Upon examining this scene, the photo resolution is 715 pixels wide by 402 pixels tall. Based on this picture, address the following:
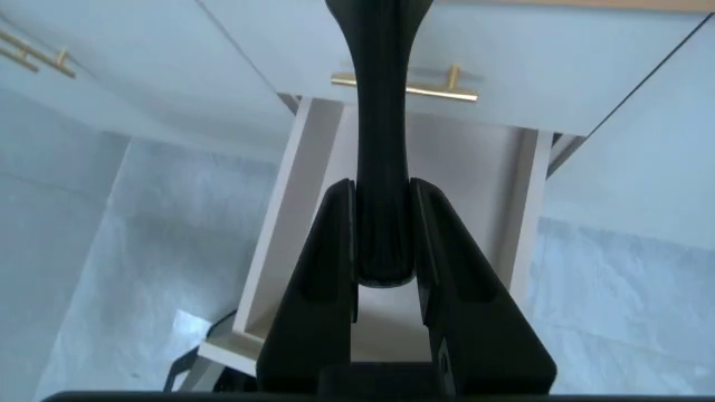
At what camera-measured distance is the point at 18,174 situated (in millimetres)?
959

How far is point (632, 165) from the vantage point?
49.2 cm

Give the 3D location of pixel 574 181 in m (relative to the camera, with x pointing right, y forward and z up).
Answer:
(0.365, 0.598, 0.032)

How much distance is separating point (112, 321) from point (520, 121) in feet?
4.355

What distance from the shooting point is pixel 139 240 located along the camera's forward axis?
1.185 m

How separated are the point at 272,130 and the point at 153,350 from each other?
0.894 metres

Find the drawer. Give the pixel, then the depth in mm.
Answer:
(279, 223), 532 mm

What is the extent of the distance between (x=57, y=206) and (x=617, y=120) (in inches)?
53.01

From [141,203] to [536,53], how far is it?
1251 millimetres

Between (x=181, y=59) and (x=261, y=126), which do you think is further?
(x=261, y=126)

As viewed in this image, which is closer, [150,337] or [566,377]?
[566,377]

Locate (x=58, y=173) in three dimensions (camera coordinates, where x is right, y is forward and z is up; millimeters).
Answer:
(-860, 1049, 79)

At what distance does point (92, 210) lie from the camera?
3.836ft

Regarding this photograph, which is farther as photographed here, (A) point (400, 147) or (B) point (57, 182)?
(B) point (57, 182)

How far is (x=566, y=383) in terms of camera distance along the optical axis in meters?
0.836

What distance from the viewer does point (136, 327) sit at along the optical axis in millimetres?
1152

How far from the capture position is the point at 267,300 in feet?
1.777

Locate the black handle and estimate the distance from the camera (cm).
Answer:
(378,112), 13.0 cm

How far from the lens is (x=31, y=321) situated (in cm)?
107.2
